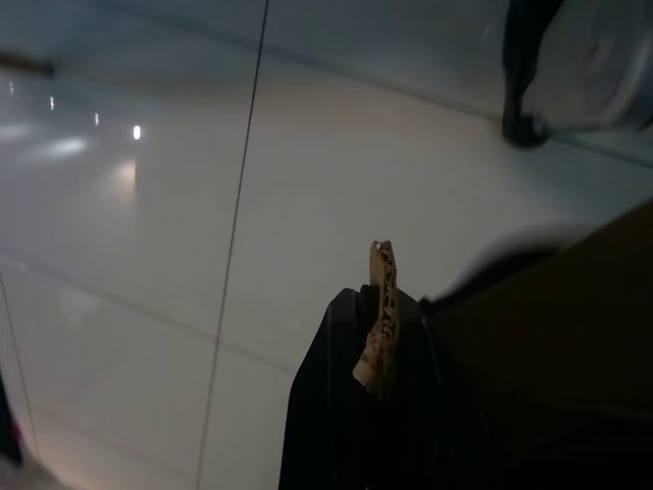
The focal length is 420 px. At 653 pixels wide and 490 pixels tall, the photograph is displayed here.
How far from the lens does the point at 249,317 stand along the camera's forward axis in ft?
2.742

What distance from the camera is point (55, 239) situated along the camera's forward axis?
0.877 meters

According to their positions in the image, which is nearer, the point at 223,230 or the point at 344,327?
the point at 344,327

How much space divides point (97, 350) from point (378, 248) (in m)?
1.081

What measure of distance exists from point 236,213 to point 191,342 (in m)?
0.343

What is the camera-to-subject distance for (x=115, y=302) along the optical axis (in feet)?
2.968

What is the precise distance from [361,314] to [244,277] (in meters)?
0.731

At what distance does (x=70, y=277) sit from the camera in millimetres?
904

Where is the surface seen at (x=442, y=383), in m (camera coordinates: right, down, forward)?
(0.019, 0.024, 0.071)

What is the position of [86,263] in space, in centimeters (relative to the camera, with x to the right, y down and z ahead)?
(-52.1, 4.9, 88.2)

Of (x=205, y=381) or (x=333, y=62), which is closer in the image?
(x=333, y=62)

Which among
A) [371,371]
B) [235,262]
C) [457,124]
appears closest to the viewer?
[371,371]

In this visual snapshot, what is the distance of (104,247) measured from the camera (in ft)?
2.809

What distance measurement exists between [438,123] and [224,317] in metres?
0.560

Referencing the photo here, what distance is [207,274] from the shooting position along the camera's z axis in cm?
81.5

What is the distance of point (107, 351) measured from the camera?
0.976 metres

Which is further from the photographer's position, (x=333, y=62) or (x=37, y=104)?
(x=37, y=104)

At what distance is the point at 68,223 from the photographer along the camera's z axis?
2.816 ft

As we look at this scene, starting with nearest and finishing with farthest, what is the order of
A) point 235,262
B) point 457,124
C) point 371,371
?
point 371,371 < point 457,124 < point 235,262

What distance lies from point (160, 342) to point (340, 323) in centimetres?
94.6

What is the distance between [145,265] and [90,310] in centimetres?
21.3

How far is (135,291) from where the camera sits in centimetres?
87.9

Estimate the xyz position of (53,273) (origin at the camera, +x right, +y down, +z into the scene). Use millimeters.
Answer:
(-612, 71, 912)
